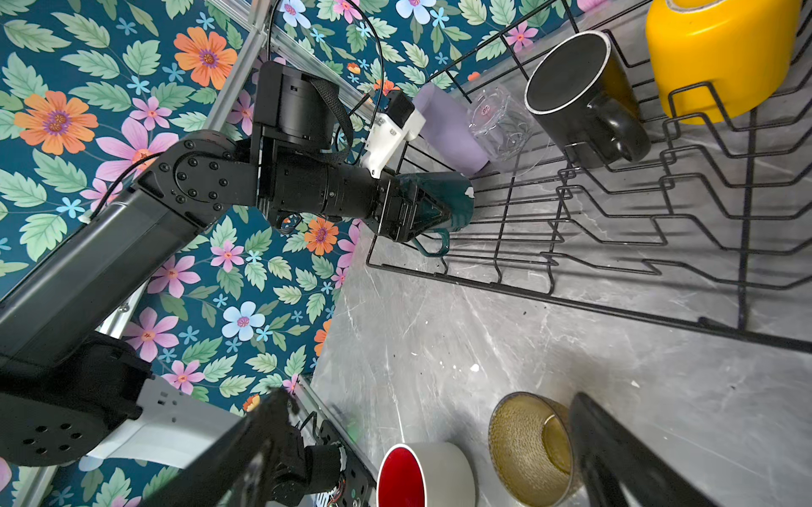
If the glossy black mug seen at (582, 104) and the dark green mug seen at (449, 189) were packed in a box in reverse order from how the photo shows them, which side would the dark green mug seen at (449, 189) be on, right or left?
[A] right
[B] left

[A]

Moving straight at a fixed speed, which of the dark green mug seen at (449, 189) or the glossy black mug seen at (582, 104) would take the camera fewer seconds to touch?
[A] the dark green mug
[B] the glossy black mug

[B]

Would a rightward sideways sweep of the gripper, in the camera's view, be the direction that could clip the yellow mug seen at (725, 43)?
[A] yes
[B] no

[A]

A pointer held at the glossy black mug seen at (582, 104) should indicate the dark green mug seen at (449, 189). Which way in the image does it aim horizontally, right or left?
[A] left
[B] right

[A]

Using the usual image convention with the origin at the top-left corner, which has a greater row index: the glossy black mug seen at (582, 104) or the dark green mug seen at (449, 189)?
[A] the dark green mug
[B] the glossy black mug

[A]

